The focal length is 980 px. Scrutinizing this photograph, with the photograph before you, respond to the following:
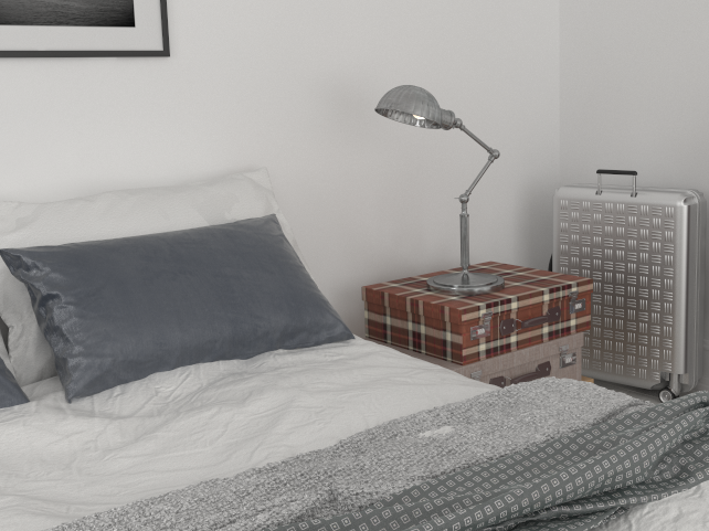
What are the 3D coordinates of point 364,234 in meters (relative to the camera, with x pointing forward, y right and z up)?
(3.69, 0.04, 0.12)

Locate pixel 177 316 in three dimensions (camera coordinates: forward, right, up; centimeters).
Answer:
(250, -44, -13)

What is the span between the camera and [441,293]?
10.8 ft

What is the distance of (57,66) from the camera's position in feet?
9.56

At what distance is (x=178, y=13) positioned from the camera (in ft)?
10.2

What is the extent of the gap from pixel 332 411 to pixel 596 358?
6.75ft

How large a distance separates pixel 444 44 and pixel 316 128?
0.70 m

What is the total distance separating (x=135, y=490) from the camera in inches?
76.2

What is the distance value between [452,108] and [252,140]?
0.93 m

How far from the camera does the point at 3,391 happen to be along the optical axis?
7.34 ft

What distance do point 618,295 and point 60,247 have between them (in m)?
2.18

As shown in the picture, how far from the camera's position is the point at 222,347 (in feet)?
8.42

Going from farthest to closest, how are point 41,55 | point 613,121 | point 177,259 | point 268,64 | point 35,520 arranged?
point 613,121 → point 268,64 → point 41,55 → point 177,259 → point 35,520

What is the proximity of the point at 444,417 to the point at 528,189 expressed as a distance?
2.32 meters

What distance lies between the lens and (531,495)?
5.16ft

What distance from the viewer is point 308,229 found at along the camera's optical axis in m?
3.53

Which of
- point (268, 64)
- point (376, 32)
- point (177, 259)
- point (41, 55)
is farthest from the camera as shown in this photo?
point (376, 32)

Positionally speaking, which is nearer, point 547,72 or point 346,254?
point 346,254

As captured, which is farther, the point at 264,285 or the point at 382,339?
the point at 382,339

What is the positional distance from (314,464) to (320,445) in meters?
0.15

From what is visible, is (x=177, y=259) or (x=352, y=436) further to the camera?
(x=177, y=259)

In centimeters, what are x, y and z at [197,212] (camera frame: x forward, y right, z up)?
(292, -46, 16)

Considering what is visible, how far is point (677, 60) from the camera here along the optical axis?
3.76m
